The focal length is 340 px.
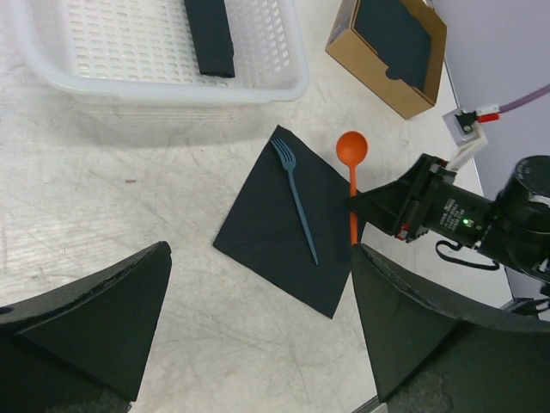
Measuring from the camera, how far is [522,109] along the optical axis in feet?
2.307

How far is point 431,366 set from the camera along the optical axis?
7.6 cm

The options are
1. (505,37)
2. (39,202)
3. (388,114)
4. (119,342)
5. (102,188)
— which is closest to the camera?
(119,342)

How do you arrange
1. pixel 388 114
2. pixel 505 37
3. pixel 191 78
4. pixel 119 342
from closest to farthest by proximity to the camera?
pixel 119 342 → pixel 191 78 → pixel 388 114 → pixel 505 37

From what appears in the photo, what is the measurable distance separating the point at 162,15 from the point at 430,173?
0.362 meters

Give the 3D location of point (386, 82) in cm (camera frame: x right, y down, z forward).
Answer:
(19.1, -21.6, 56.7)

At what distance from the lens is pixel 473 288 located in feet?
2.118

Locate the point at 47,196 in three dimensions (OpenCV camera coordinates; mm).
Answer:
(-211, -13, 313)

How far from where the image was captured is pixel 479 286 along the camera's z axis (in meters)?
0.661

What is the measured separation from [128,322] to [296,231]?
351mm

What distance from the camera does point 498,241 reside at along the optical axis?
0.328 meters

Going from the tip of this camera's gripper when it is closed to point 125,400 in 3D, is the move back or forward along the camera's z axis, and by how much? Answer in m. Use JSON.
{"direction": "back", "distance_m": 0.044}

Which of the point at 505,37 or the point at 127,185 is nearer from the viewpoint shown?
the point at 127,185

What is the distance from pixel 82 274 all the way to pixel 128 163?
120 mm

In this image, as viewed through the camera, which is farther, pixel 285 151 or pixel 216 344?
pixel 285 151

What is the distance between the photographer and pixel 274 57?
391 mm

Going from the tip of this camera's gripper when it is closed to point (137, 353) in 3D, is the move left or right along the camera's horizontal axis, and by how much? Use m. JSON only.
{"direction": "left", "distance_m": 0.041}

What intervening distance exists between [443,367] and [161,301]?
10.7cm

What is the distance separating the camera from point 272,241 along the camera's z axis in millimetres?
429

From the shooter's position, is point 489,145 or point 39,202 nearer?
point 39,202

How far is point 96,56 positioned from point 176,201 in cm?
17.4

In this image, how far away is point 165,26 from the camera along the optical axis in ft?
1.323

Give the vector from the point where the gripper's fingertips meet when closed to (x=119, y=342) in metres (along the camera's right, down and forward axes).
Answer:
(-0.041, 0.023, -0.048)

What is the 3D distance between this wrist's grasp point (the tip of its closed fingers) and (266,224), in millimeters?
280

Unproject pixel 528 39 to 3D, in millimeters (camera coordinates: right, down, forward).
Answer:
(520, -347, 680)

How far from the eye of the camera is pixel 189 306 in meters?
0.363

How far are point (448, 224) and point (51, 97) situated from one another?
0.425 m
